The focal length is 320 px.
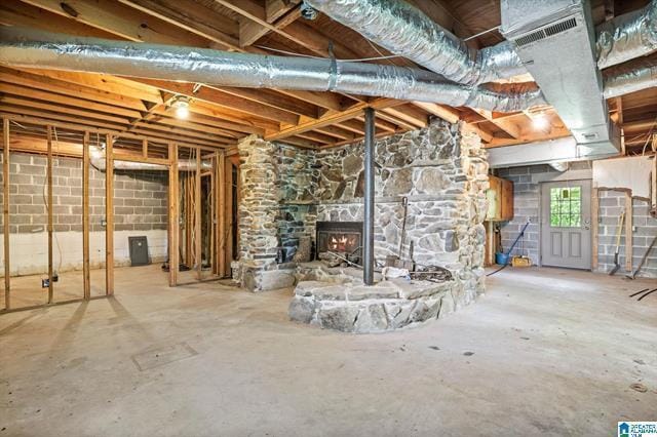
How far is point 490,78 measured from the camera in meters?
2.26

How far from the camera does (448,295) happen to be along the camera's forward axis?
369cm

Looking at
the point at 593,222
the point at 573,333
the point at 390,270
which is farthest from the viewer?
the point at 593,222

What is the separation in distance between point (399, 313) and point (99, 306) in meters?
3.78

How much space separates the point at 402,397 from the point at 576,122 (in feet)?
9.89

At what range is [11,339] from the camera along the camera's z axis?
9.77 ft

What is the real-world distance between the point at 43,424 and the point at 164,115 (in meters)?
3.28

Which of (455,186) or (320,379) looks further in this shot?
(455,186)

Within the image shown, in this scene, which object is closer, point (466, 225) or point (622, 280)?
point (466, 225)

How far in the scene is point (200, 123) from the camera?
4387 mm

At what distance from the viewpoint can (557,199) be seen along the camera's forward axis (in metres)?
6.92

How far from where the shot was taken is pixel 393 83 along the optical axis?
2486mm

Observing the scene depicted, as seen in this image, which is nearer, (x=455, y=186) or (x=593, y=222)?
(x=455, y=186)

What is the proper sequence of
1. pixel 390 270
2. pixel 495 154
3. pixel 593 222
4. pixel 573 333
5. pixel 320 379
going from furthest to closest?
pixel 593 222 > pixel 495 154 > pixel 390 270 > pixel 573 333 > pixel 320 379

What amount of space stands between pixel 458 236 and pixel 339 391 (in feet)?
8.65

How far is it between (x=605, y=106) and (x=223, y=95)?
3.68m

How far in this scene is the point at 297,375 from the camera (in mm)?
2283

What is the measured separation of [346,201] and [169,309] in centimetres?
292

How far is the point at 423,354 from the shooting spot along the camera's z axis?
265cm

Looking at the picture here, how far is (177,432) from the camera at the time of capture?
1.70m

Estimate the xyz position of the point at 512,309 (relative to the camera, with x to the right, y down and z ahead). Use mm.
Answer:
(2280, 1124, 3938)

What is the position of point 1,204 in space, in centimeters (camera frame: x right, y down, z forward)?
(-608, -26, 592)

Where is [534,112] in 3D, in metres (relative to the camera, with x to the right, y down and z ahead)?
(2.47, -1.28, 3.82)
